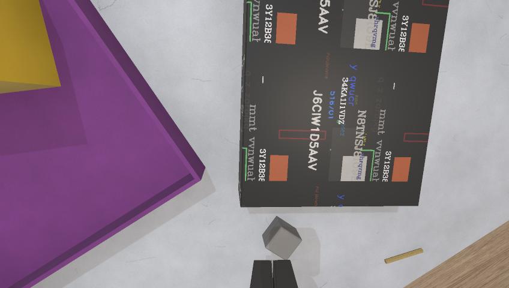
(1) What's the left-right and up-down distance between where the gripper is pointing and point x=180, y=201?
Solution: 7.2 cm left, 1.2 cm up
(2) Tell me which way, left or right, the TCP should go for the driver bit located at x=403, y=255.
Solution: right
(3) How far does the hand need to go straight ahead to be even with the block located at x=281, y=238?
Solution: around 4.6 cm
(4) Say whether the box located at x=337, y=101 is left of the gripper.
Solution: nope
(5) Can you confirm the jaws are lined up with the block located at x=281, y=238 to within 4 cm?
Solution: yep
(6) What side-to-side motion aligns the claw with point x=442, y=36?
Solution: 11.2 cm right
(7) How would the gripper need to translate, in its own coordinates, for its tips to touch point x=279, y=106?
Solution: 0.5 cm right, 9.2 cm up, 4.2 cm forward
